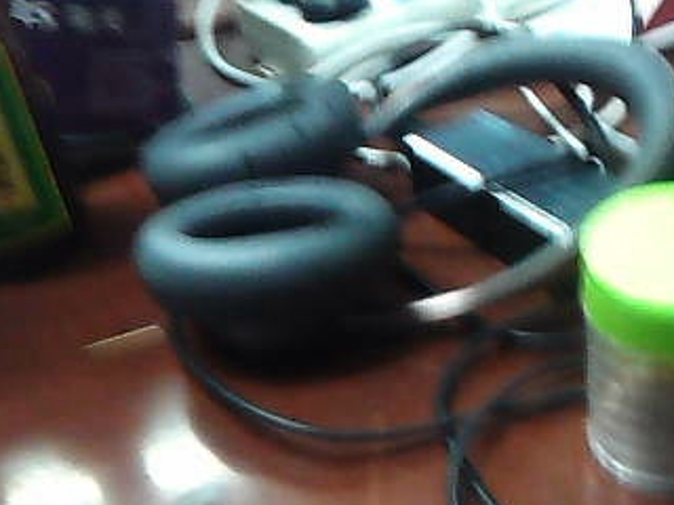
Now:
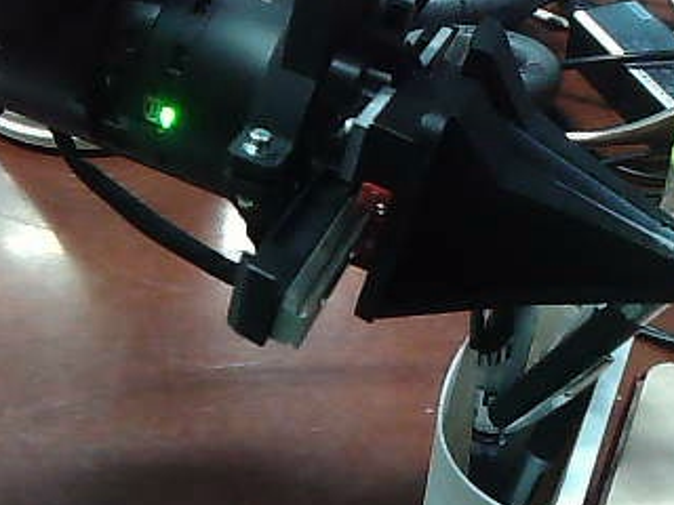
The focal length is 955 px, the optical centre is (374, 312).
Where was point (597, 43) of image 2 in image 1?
[444, 171]
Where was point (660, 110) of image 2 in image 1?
[549, 240]
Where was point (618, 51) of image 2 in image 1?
[474, 175]
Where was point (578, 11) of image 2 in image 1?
[411, 138]
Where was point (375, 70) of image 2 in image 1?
moved
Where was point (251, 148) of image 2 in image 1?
out of view
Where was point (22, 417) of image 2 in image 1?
out of view
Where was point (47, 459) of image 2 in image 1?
out of view
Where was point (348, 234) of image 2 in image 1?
moved
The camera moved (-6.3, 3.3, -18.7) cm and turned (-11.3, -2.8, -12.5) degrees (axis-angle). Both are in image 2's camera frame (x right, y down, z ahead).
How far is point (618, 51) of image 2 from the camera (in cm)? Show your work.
In image 1: (474, 175)
Lens distortion: small
Without the rotation = (474, 175) rotated by (11.3, 2.8, 12.5) degrees = (577, 6)
Disparity in y = 6 - 51 = -45 px
Pixels from centre = 6 - 312 = -306 px
Depth = (focal length × move down - pixels from centre × move ahead) / disparity = (955 × 3.3 - (-306) × (-18.7)) / (-45) = (3151.5 - 5722.2) / (-45) = -2570.7 / (-45) = 57.1 cm
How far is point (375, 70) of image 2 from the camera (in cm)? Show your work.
In image 1: it moved, so can't triangulate
Estimated depth ≈ 23.2 cm
